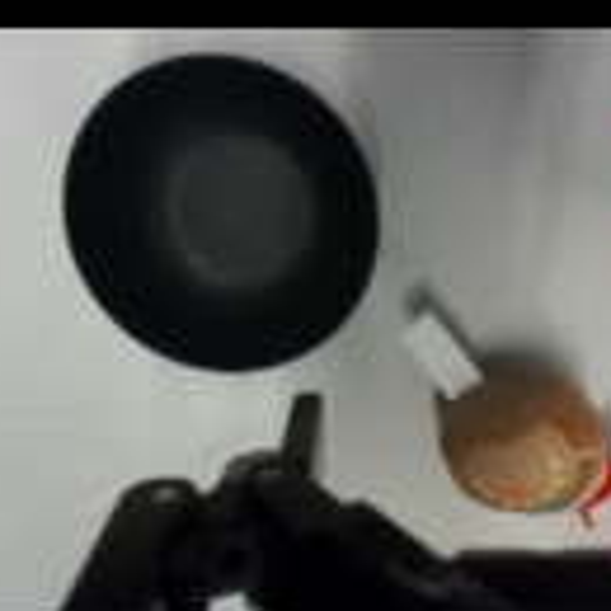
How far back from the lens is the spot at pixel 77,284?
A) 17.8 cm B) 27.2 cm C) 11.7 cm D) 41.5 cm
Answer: D) 41.5 cm
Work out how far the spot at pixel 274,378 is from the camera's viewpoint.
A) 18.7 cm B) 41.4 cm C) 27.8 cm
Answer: B) 41.4 cm
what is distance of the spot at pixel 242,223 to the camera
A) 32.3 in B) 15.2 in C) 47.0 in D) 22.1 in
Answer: B) 15.2 in
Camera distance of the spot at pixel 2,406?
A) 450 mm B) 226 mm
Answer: A) 450 mm
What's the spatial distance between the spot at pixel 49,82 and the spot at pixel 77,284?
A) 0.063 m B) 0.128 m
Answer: B) 0.128 m
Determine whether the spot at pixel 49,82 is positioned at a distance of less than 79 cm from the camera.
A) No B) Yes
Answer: B) Yes
